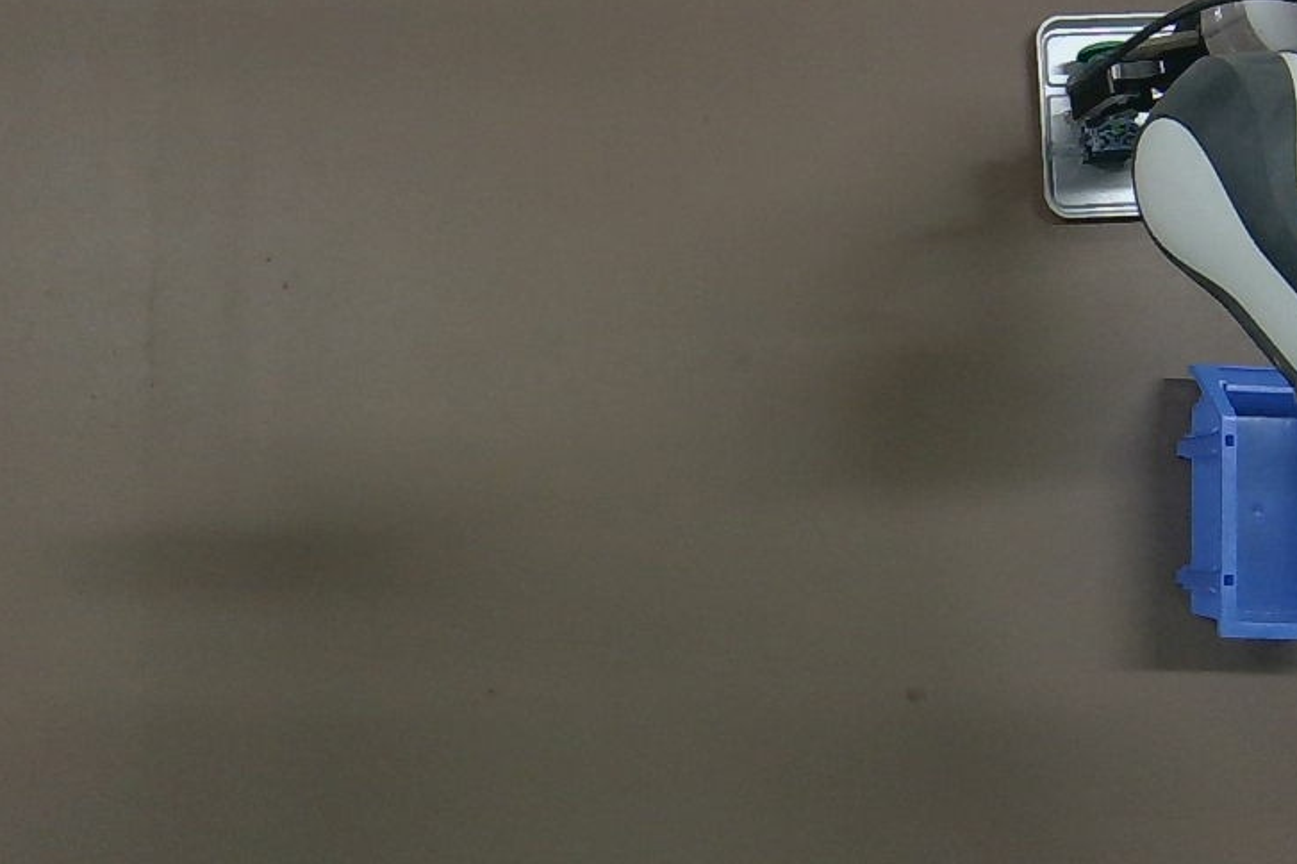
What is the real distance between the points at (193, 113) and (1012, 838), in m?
0.76
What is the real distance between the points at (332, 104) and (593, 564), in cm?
37.9
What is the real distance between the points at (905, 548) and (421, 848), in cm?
38.6
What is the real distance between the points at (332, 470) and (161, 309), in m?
0.16
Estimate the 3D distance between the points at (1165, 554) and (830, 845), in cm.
30.5
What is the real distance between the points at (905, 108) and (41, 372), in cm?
63.3
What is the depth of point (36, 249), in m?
0.85
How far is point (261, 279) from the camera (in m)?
0.86
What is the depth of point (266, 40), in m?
0.88
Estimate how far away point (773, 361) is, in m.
0.85
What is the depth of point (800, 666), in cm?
84.0
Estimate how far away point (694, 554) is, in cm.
84.2
